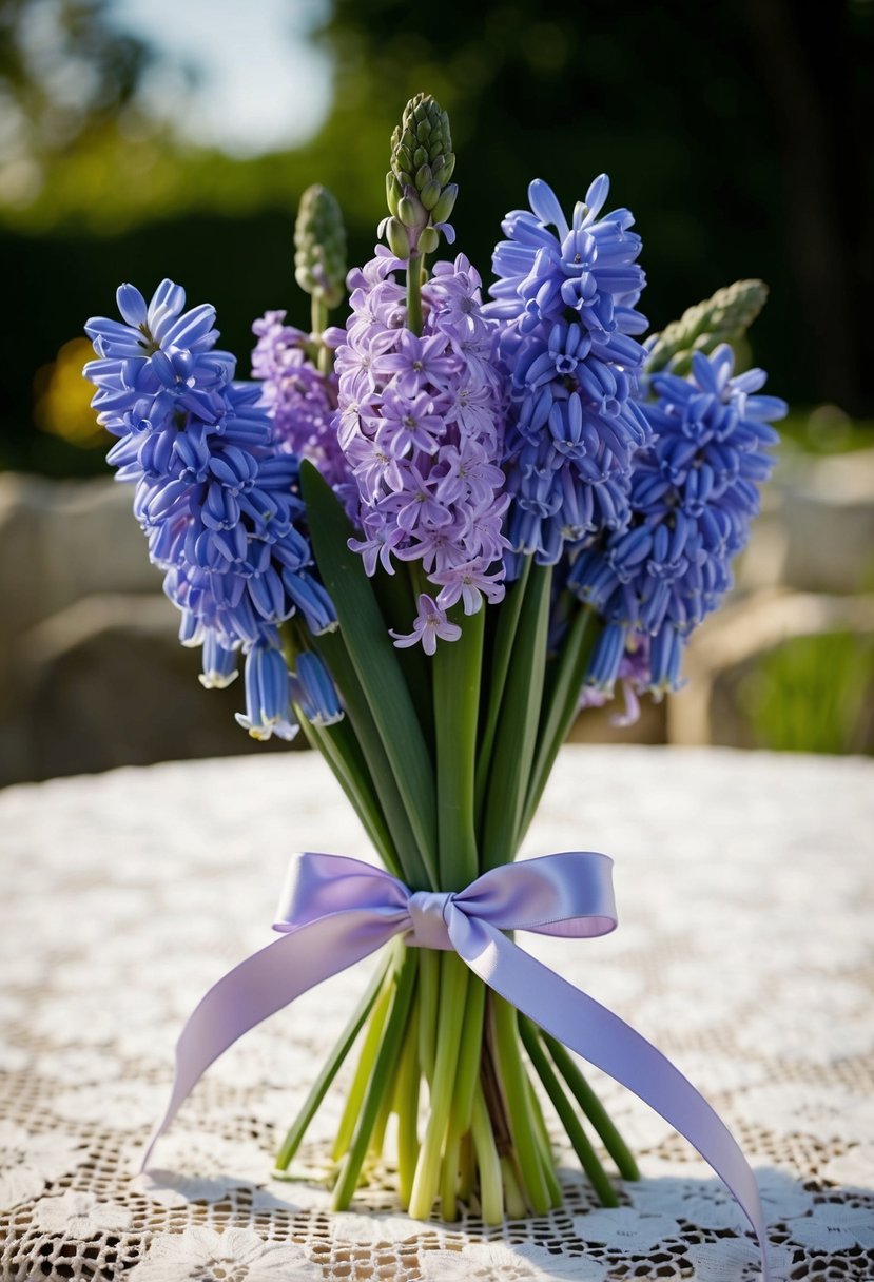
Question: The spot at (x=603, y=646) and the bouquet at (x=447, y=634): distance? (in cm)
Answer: 6.9

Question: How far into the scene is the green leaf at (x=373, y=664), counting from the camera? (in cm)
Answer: 53.5

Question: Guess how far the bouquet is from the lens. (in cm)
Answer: 51.5

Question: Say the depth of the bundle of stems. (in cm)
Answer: 54.4

